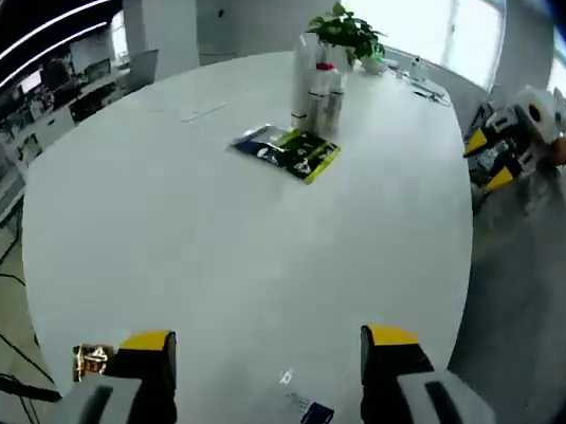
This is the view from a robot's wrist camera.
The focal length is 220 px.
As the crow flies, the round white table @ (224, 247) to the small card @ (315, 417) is 18 centimetres.
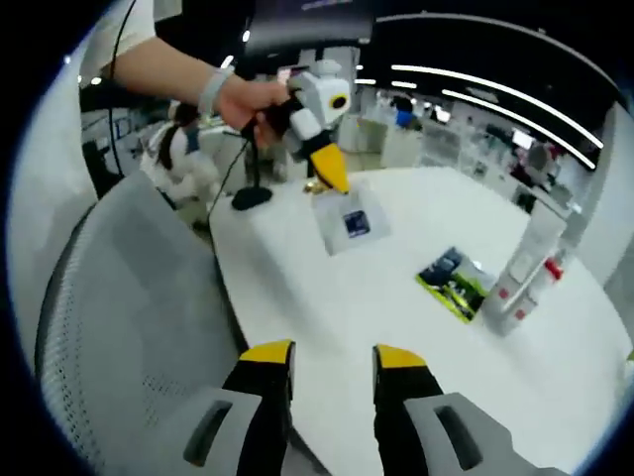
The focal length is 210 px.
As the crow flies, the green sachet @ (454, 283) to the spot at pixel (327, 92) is 33 centimetres.
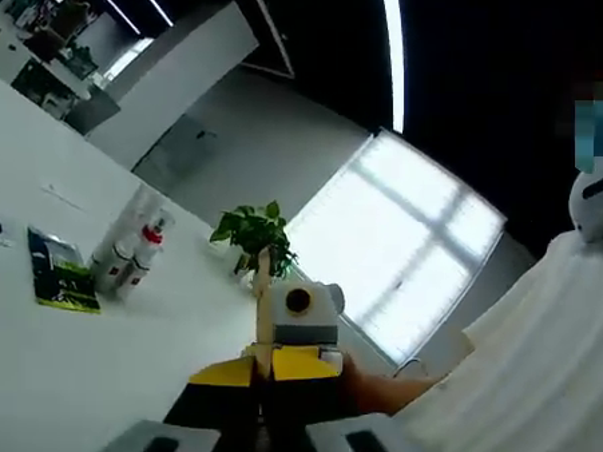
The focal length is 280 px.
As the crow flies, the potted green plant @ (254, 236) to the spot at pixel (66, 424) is 100 centimetres.
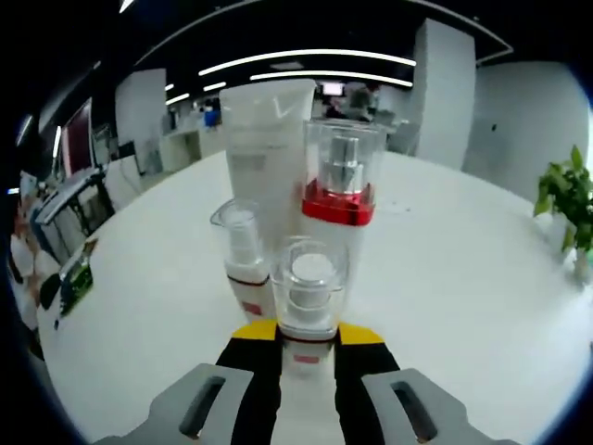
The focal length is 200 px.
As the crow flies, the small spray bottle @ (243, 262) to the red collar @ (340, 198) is 6 centimetres.
